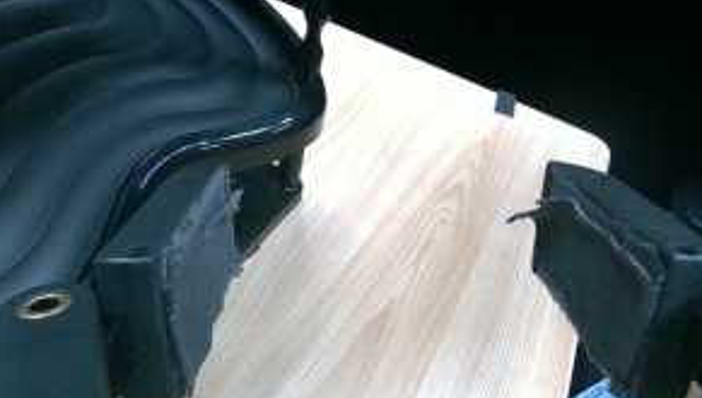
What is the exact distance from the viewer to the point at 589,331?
90 millimetres

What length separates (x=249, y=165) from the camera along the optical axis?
0.266m

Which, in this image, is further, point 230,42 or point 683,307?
point 230,42

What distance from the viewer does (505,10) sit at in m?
0.962

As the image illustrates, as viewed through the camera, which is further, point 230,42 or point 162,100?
point 230,42

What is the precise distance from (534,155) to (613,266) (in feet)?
1.446

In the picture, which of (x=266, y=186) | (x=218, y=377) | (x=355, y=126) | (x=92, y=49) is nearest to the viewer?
(x=92, y=49)

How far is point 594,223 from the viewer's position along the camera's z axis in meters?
0.088

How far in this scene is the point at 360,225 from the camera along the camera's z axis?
386mm

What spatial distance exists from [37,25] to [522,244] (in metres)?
0.343

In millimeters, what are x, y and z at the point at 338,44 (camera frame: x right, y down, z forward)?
(-13, -169, 578)

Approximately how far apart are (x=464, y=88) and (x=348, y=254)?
285 mm

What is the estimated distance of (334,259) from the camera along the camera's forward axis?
0.358 metres

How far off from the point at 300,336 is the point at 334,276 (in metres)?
0.052

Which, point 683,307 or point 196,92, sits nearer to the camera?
point 683,307

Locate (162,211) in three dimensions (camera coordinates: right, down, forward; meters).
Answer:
(-0.031, 0.002, 0.088)

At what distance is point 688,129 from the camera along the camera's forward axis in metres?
0.879

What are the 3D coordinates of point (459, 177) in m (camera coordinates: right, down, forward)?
(0.093, -0.018, 0.451)

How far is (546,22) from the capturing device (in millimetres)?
928

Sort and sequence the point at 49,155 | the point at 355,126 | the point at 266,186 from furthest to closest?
the point at 355,126 > the point at 266,186 > the point at 49,155

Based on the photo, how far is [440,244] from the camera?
0.388m

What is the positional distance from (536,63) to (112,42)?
86.9 centimetres

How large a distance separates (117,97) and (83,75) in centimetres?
1.7
